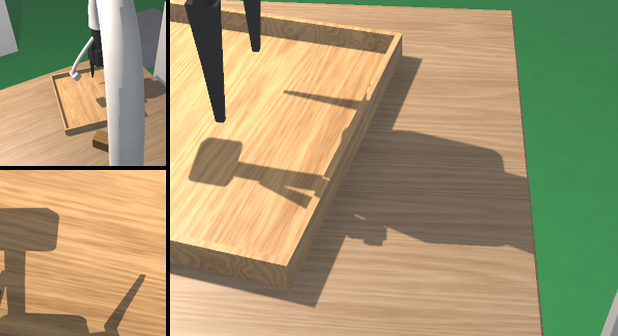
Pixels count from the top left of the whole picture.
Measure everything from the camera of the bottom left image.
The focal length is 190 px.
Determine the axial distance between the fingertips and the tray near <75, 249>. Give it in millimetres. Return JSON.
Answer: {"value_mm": 43}
